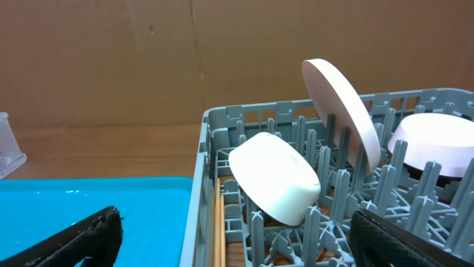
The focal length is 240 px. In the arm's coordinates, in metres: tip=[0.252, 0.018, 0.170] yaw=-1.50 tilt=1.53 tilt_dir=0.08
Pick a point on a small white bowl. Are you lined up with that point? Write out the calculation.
Small white bowl: at (275, 176)
Going straight down, the gripper lands: below the picture
Offset right in the picture ≈ 0.035 m
Offset up in the picture ≈ 0.128 m
Picture right, in the arm's axes = (cos(yaw), sin(yaw)) = (cos(-1.50), sin(-1.50)) = (0.071, -0.997)
Picture up, in the arm's axes = (-sin(yaw), cos(yaw)) = (0.997, 0.071)
Move = offset right × picture right + offset up × picture up = 0.035 × (0.071, -0.997) + 0.128 × (0.997, 0.071) = (0.130, -0.026) m
Goal = tip + move = (0.252, 0.018) + (0.130, -0.026) = (0.382, -0.008) m
Length of the move = √(0.130² + (-0.026)²) = 0.133 m
Lined up (within 0.02 m)? 0.133 ≥ 0.02, so no
